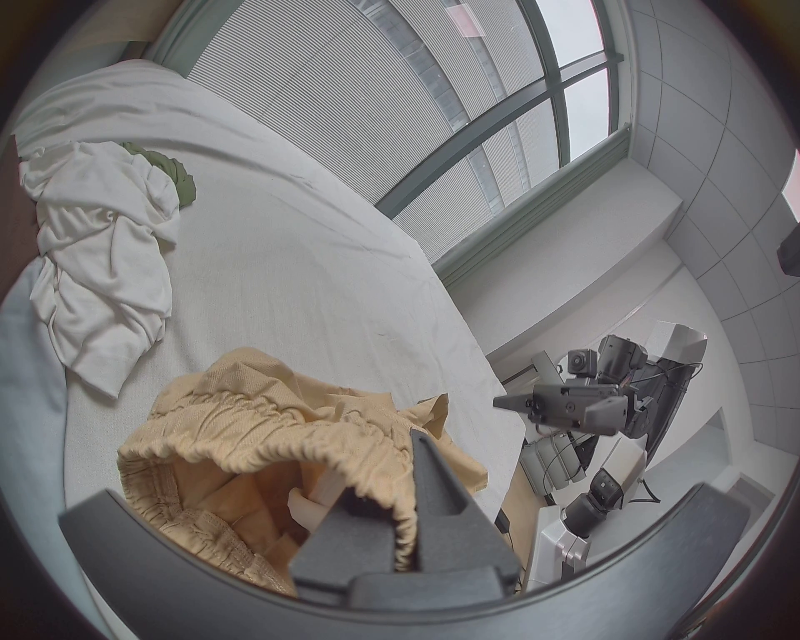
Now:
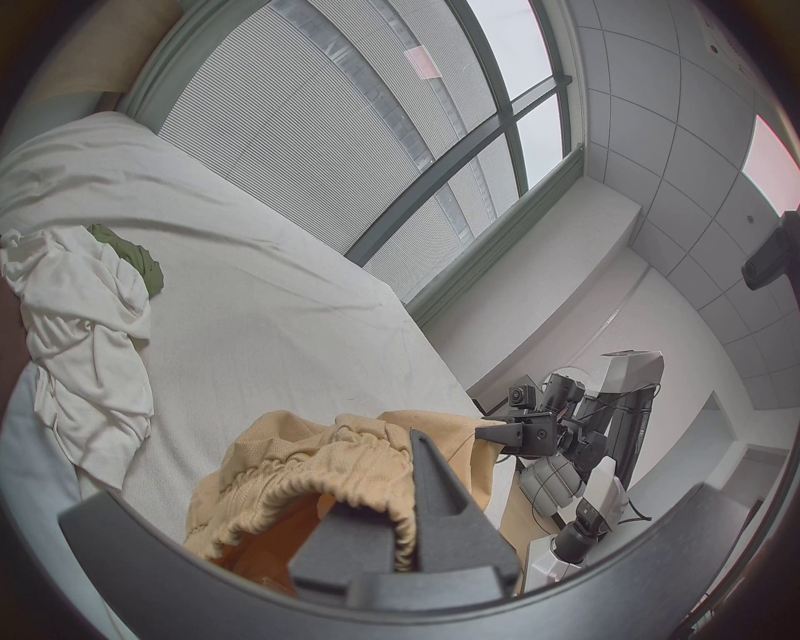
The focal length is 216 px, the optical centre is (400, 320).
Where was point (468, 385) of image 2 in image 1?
[486, 351]
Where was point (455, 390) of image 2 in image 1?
[476, 352]
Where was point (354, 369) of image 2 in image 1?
[385, 308]
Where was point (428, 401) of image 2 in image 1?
[452, 354]
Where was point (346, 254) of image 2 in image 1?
[376, 205]
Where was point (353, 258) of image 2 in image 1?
[383, 210]
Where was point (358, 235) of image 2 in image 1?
[387, 189]
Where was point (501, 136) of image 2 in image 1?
[546, 102]
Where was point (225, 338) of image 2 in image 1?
[257, 254]
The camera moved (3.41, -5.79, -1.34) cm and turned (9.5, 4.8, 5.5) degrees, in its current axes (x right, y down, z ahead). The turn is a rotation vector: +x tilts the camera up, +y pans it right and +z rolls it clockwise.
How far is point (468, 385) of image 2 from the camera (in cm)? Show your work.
In image 1: (486, 351)
Lens distortion: small
Without the rotation = (486, 351) rotated by (-9.5, -4.8, -5.5) degrees = (473, 379)
Shift in y = 379 − 385 = -6 px, too small to triangulate
Depth ≈ 193.8 cm
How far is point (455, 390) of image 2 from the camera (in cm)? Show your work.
In image 1: (476, 352)
Lens distortion: small
Without the rotation = (476, 352) rotated by (-9.5, -4.8, -5.5) degrees = (463, 382)
Shift in x = 463 − 455 = 8 px, too small to triangulate
Depth ≈ 101.2 cm
